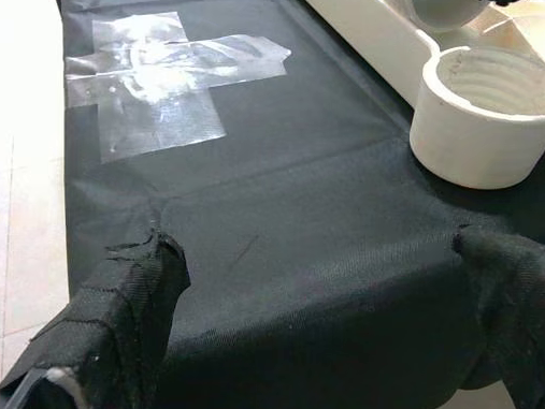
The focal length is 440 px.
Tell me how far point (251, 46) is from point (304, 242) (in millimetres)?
176

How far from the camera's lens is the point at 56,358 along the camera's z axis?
6.1 centimetres

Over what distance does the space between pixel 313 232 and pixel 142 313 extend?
0.120 metres

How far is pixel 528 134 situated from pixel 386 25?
114mm

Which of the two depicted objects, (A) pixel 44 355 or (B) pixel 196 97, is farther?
(B) pixel 196 97

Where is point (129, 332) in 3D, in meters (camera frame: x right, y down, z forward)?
(-0.023, 0.021, 0.071)

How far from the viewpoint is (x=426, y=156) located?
0.697 feet

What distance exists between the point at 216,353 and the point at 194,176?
0.091 metres

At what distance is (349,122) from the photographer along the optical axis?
9.53 inches

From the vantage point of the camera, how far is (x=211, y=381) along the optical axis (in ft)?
0.520

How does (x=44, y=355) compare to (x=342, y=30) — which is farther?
(x=342, y=30)

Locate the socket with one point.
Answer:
[493,112]

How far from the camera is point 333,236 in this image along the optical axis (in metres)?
0.186

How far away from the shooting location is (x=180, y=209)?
0.198 metres

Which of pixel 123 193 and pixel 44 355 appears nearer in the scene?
pixel 44 355

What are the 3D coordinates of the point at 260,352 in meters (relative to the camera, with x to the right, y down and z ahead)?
(-0.004, 0.054, 0.159)

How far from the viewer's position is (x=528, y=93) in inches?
8.05

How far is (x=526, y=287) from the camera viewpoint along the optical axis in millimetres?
75
